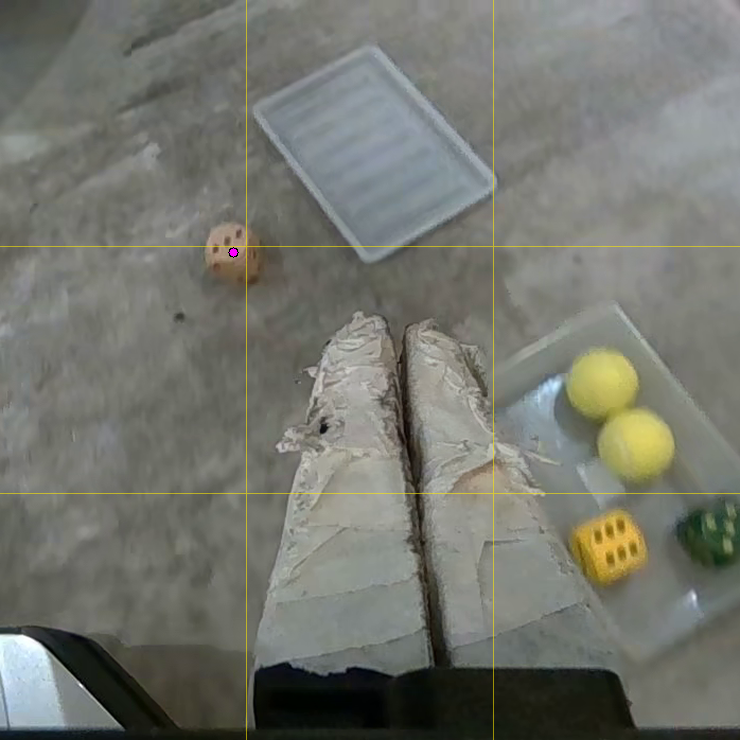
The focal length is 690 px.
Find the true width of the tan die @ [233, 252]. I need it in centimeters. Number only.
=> 5.9
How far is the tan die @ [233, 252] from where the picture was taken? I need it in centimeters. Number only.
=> 73.3
